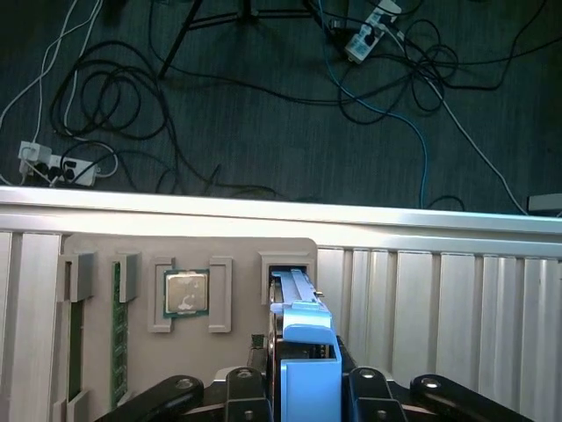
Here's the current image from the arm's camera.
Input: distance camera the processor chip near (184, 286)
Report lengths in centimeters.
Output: 28
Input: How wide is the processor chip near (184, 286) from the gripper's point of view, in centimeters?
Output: 3
